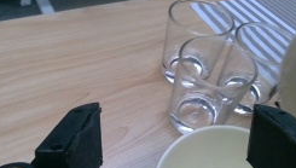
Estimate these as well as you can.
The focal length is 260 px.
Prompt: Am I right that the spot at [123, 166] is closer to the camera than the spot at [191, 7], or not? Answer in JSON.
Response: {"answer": true}

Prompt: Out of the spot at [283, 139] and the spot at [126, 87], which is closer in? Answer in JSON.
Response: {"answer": "spot at [283, 139]"}

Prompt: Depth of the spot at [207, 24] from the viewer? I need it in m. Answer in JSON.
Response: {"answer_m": 0.440}

